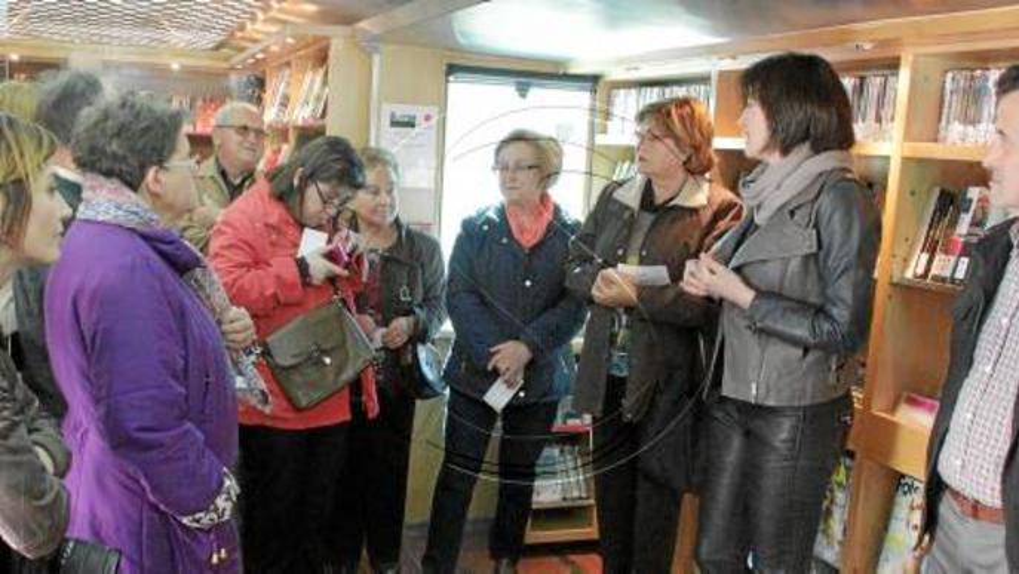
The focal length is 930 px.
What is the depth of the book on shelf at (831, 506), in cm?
213.9
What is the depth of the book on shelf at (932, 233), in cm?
196.5
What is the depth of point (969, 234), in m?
1.896
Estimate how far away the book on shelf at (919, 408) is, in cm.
201.0
